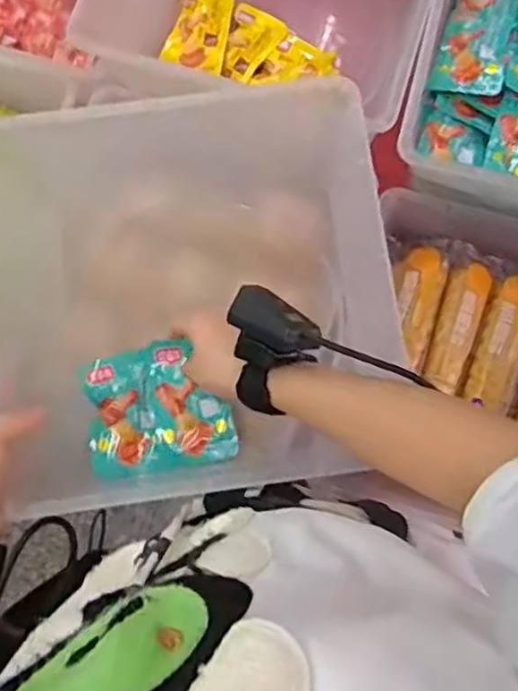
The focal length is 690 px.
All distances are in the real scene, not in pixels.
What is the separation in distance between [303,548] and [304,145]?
35.1cm

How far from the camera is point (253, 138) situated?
0.59 m

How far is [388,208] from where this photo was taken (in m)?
0.65

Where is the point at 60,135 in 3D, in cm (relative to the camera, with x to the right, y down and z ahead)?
(-15.1, -16.0, 53.1)

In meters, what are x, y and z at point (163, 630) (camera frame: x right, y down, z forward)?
(-0.040, 0.121, 0.302)

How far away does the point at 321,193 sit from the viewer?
62.1 centimetres

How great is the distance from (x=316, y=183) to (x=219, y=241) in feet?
0.35

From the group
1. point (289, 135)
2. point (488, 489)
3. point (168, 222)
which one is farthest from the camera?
point (168, 222)

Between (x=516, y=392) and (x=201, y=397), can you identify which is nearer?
(x=201, y=397)

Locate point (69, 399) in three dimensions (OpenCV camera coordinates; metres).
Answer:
(-0.172, 0.049, 0.643)

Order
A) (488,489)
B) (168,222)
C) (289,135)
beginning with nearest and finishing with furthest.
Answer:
(488,489), (289,135), (168,222)

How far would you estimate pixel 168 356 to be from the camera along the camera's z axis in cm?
59.3

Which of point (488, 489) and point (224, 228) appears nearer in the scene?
point (488, 489)

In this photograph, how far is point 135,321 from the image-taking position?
2.208 feet

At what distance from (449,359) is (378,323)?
0.10m

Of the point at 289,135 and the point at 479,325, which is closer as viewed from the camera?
the point at 289,135

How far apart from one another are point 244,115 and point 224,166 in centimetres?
5.9

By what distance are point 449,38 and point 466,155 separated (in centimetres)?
12.7

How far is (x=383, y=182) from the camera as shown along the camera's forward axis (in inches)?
24.78

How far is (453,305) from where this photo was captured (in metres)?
0.66

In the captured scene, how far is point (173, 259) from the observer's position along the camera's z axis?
663mm

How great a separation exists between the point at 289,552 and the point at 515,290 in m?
0.39

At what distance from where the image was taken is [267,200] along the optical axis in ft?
2.10
